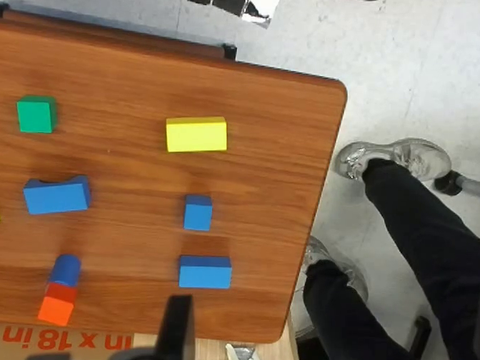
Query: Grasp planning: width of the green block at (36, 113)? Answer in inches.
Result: About 1.3 inches.
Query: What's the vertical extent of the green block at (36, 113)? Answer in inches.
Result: About 1.2 inches.
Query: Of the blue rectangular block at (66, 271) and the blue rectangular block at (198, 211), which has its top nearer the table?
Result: The blue rectangular block at (198, 211).
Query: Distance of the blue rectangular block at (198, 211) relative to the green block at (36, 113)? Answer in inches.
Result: About 7.2 inches.
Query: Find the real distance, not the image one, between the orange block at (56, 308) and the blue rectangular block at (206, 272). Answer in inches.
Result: About 6.4 inches.
